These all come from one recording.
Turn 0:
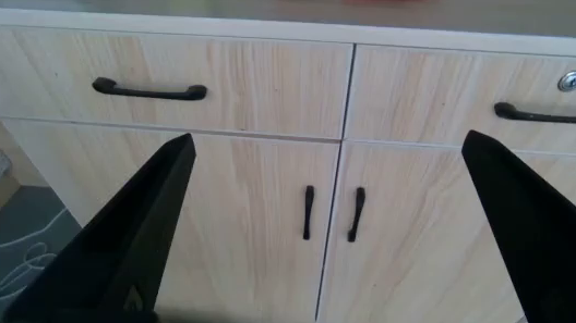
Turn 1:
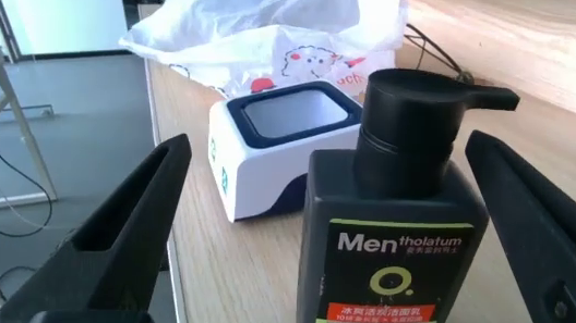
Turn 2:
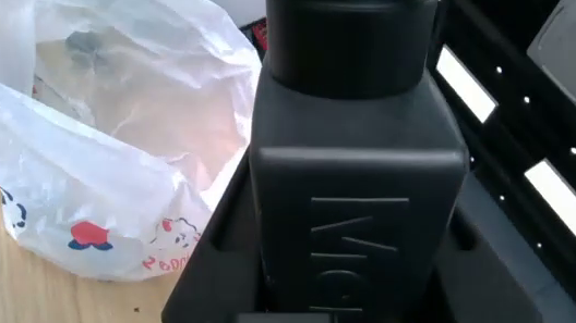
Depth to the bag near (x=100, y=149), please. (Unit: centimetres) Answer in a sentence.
The depth of the bag near (x=100, y=149) is 21.9 centimetres.
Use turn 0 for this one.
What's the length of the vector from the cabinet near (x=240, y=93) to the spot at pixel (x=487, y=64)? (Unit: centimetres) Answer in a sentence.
The cabinet near (x=240, y=93) and the spot at pixel (x=487, y=64) sit about 25.2 centimetres from each other.
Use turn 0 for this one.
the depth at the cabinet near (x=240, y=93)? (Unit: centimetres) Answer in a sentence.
The cabinet near (x=240, y=93) is at a depth of 37.6 centimetres.
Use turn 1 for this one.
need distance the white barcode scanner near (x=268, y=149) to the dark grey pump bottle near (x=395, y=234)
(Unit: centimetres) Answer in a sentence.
The actual distance between the white barcode scanner near (x=268, y=149) and the dark grey pump bottle near (x=395, y=234) is close to 12.4 centimetres.
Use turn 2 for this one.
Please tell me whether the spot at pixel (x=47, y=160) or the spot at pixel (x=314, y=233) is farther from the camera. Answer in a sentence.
In terms of distance to the camera, between the spot at pixel (x=47, y=160) and the spot at pixel (x=314, y=233) the larger belongs to the spot at pixel (x=47, y=160).
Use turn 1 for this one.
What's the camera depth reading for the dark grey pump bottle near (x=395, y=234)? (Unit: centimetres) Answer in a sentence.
The dark grey pump bottle near (x=395, y=234) has a depth from the camera of 11.9 centimetres.
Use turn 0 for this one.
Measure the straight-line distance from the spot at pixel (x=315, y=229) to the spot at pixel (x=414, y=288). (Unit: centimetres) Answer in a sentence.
A straight line from the spot at pixel (x=315, y=229) to the spot at pixel (x=414, y=288) would be 25.4 centimetres long.
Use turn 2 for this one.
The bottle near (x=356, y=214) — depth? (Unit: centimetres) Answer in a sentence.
The bottle near (x=356, y=214) lies at roughly 6.2 centimetres from the camera.
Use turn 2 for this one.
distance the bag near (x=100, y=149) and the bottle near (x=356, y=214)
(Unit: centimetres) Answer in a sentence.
The bottle near (x=356, y=214) lies at a distance from the bag near (x=100, y=149) of about 20.2 centimetres.
